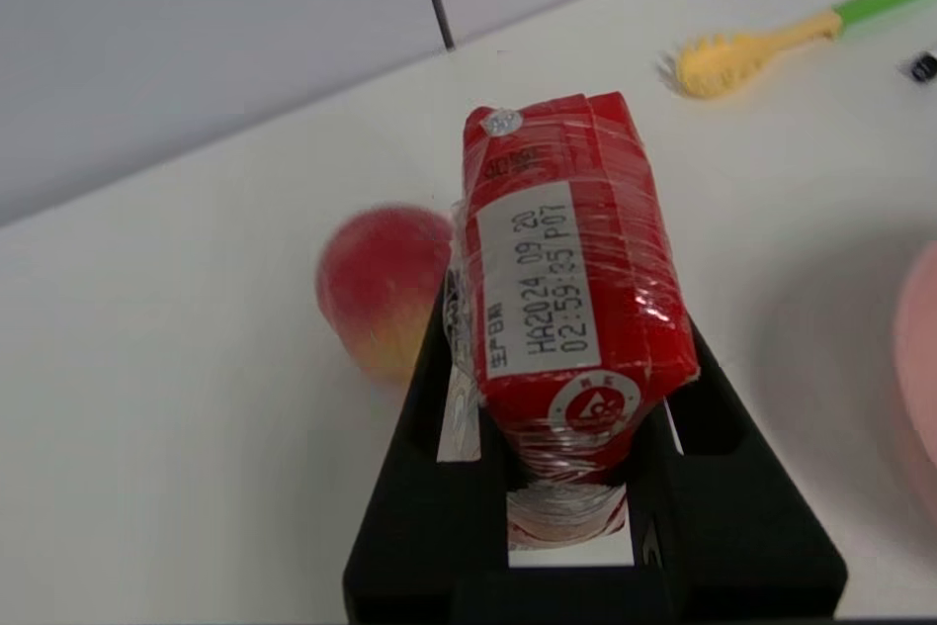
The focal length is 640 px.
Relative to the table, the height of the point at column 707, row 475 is 18.1 cm.
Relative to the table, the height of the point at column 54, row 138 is 3.5 cm.
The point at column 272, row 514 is 0.0 cm above the table.
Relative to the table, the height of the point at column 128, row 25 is 8.1 cm.
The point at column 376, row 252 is 7.1 cm above the table.
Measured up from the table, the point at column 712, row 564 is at 18.6 cm.
